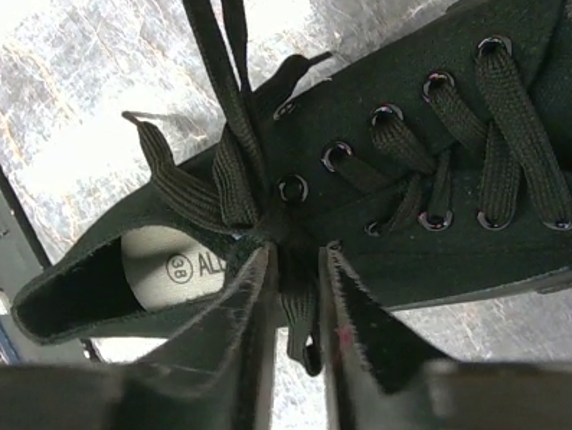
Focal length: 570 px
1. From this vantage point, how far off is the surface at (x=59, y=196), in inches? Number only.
11
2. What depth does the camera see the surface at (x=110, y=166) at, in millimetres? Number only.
265
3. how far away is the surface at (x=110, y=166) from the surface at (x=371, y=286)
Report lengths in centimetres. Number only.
14
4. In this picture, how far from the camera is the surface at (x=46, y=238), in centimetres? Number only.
30
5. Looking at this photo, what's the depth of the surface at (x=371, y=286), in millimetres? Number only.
181
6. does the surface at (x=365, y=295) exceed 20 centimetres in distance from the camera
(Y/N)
N
